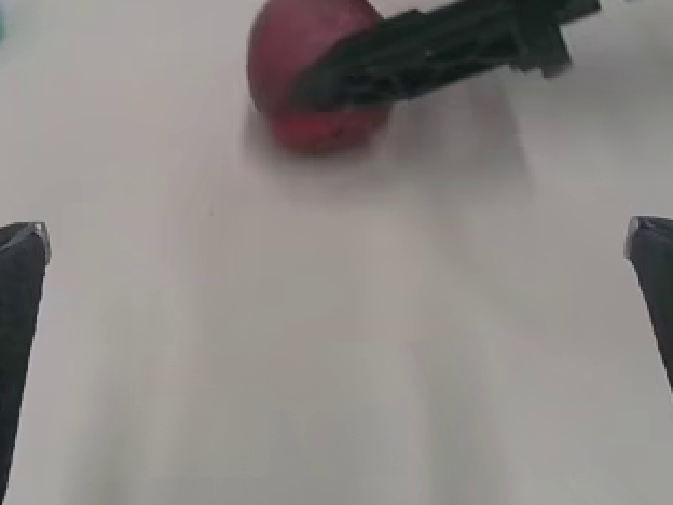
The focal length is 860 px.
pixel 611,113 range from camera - 29.3 cm
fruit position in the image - 296,31
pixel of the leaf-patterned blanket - leaf-patterned blanket not found
